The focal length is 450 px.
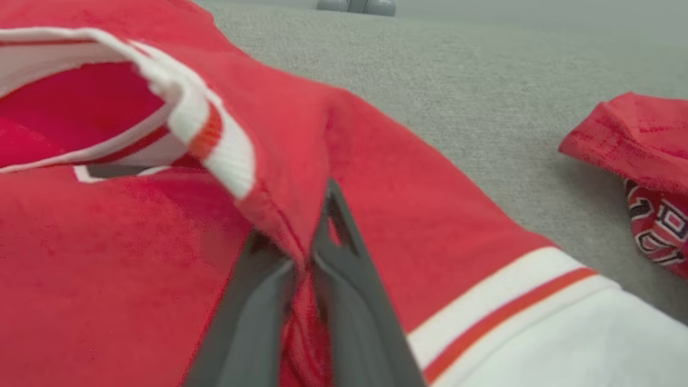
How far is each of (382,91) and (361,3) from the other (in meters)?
0.41

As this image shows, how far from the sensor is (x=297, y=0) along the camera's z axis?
1.840ft

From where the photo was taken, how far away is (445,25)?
31.0 cm

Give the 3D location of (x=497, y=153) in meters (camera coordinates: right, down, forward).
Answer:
(0.072, -0.019, 0.219)

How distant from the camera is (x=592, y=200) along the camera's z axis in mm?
213

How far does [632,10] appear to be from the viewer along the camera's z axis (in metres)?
0.68

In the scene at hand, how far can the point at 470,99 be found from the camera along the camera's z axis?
0.807 feet

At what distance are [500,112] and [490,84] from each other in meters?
0.03

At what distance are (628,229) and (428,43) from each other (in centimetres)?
15.1

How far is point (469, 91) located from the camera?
0.824ft

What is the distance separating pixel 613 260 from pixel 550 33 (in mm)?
212

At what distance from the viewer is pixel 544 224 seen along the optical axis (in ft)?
0.65

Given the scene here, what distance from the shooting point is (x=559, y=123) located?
247mm

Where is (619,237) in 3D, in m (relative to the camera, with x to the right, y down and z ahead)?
(0.116, 0.018, 0.202)

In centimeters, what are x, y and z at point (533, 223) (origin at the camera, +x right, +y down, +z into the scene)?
(7.8, 1.2, 19.6)

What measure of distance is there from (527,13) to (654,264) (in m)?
0.55

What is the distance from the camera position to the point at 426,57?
0.27 metres

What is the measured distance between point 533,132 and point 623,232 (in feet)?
0.20
